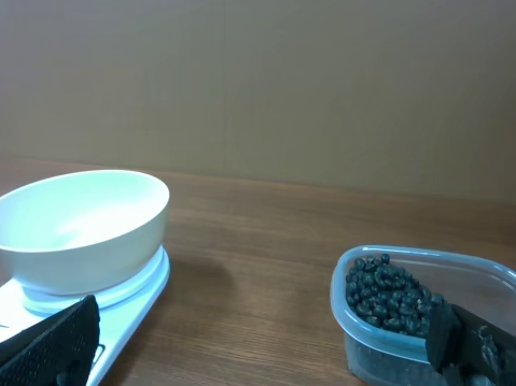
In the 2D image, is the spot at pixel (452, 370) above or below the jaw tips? In the 2D image, the spot at pixel (452, 370) is below the jaw tips.
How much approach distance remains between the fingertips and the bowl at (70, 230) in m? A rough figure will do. The bowl at (70, 230): 0.26 m.
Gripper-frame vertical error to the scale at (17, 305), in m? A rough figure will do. Shift 0.16 m down.
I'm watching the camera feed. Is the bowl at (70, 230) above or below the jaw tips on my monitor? The bowl at (70, 230) appears above the jaw tips in the camera image.
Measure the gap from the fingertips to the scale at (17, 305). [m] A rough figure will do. I'd put it at 0.33 m.
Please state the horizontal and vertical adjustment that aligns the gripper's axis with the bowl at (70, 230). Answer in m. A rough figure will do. It's 0.23 m left and 0.13 m down in the gripper's frame.
